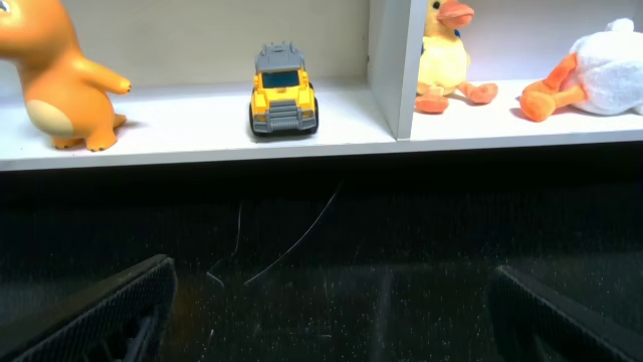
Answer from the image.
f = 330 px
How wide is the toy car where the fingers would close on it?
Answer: 5.2 centimeters
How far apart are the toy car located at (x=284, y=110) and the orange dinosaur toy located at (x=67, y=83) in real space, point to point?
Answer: 17.9 centimeters
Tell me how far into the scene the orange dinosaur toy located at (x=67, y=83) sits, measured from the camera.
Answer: 26.5 centimeters
